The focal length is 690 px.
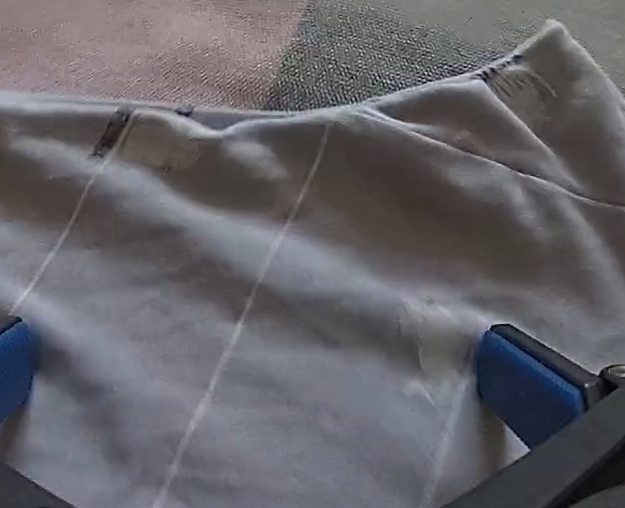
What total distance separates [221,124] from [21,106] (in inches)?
2.18

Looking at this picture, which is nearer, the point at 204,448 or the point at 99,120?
the point at 204,448

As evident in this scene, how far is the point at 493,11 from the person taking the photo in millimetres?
214

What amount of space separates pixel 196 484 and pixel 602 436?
92 mm

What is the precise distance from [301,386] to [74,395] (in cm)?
5.1

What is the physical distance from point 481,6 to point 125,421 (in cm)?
16.8

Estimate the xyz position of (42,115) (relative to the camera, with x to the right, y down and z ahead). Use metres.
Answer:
(-0.072, -0.036, 0.172)

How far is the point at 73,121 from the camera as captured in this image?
17.1 cm

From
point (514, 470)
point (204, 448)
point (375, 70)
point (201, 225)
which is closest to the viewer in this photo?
point (514, 470)

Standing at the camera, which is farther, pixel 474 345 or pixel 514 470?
pixel 474 345

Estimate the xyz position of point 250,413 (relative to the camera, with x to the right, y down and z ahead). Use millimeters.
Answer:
(-13, 35, 150)

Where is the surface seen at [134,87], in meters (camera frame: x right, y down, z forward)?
(-0.051, -0.047, 0.190)

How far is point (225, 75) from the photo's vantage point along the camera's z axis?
194 millimetres

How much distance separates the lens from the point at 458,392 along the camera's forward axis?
155mm

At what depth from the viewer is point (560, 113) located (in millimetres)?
181

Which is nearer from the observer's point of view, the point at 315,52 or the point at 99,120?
the point at 99,120

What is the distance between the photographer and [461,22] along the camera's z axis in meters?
0.210

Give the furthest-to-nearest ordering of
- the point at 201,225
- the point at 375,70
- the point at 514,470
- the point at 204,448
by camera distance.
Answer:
the point at 375,70 → the point at 201,225 → the point at 204,448 → the point at 514,470

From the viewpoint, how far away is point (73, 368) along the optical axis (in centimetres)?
15.0

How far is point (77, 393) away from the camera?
14.8 centimetres

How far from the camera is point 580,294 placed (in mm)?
166

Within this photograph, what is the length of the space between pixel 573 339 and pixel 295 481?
7.4cm

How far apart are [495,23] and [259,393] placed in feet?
0.460
